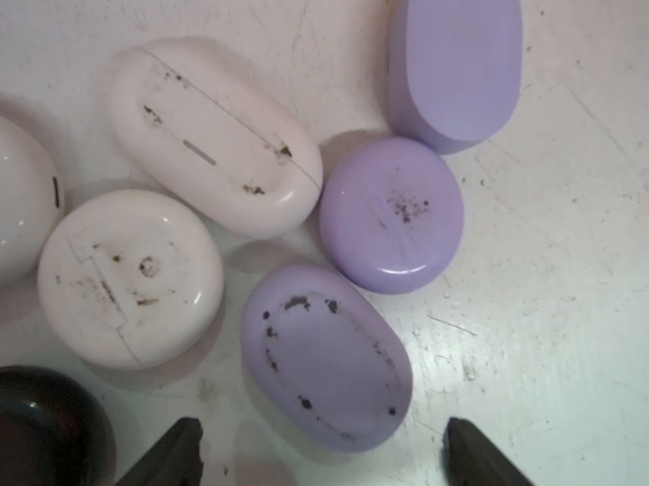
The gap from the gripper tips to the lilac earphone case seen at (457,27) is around one hundred twenty-nine millimetres.
